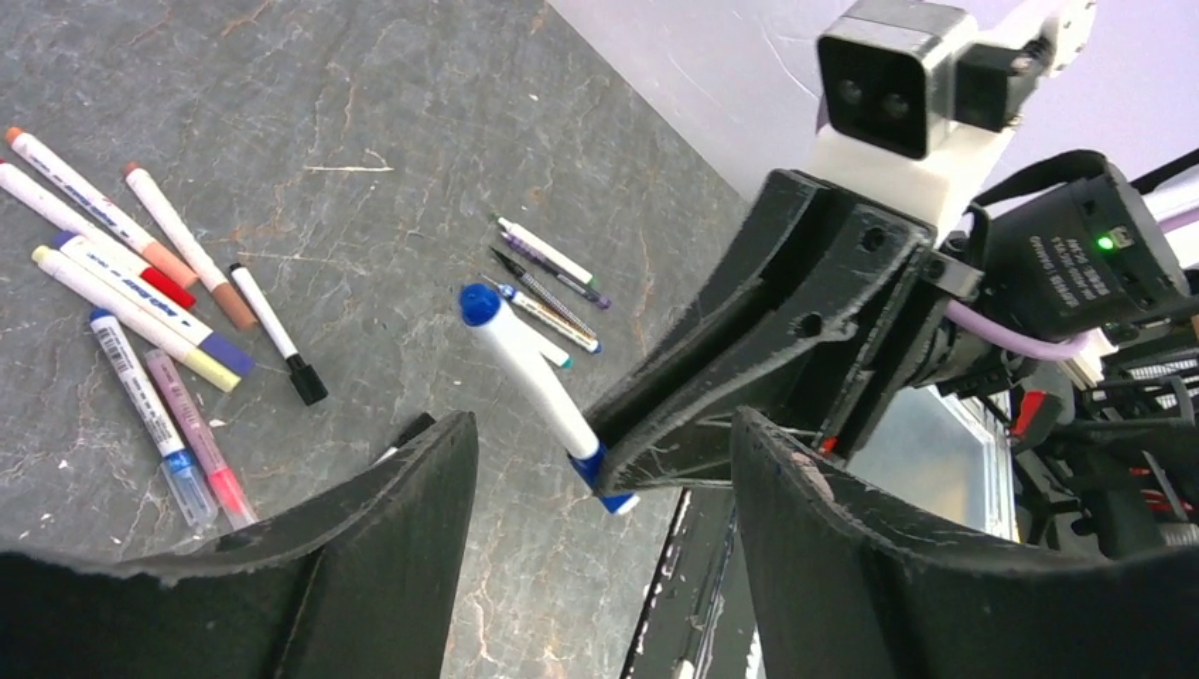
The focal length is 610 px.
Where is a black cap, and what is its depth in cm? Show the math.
Pixel: (306, 381)
Edge pixels: (291, 357), (318, 400)
Size in the image = sqrt((318 - 291)^2 + (400 - 357)^2) = 51 px
True size: about 3.3 cm
Distance = focal length * true size / size in the image = 610 * 3.3 / 51 = 39.5 cm
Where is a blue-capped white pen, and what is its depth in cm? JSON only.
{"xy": [488, 317], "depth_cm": 13.4}
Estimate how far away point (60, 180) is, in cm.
35.4
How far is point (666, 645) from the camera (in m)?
0.489
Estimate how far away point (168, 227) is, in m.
0.378
